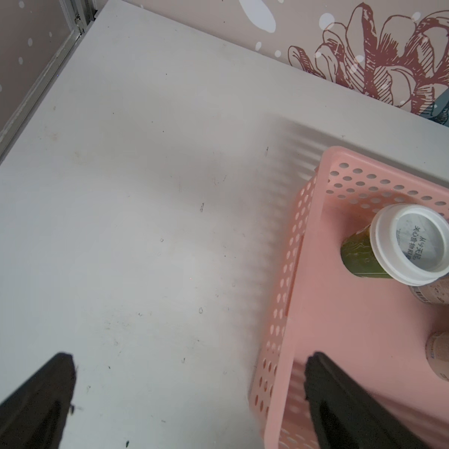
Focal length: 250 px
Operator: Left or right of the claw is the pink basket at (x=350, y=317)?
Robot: right
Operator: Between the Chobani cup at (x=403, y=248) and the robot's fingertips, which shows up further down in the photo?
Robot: the robot's fingertips
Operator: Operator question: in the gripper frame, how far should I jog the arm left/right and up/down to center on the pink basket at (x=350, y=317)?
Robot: 17.9 cm to the right, then 13.1 cm down
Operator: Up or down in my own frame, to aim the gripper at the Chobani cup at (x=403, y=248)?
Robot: down
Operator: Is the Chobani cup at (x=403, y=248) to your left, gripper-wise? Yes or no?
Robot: no
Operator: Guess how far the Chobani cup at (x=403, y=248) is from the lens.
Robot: 23.3 cm
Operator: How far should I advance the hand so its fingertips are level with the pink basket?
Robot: 14.2 cm
